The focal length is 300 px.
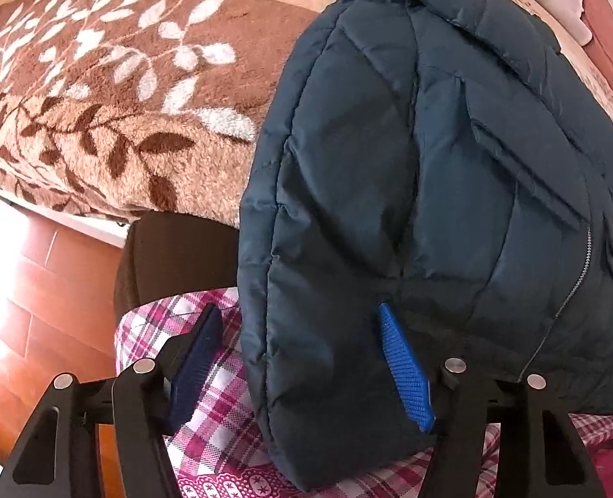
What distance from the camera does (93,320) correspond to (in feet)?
1.77

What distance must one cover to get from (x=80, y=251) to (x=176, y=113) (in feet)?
2.05

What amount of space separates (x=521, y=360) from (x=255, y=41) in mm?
291

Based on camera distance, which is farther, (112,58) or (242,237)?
(112,58)

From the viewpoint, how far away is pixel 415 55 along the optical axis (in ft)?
0.49

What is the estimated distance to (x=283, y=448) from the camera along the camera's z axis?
8.3cm

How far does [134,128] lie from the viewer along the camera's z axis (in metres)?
0.14

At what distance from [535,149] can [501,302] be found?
3.92 inches

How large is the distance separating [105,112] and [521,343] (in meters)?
0.31

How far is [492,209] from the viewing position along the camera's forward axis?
0.14 metres

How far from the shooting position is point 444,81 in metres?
0.14

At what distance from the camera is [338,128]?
125 millimetres

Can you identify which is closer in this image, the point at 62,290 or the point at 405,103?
the point at 405,103

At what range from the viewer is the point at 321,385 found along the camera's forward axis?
0.305 ft

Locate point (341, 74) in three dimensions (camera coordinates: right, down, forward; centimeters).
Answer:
(1.8, -8.7, 13.1)

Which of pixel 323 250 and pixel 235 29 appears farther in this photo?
pixel 235 29

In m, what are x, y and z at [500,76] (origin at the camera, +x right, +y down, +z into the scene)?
(0.146, -0.126, 0.160)

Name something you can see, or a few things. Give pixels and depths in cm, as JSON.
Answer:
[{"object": "dark teal padded jacket", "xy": [440, 197], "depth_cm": 13.9}]
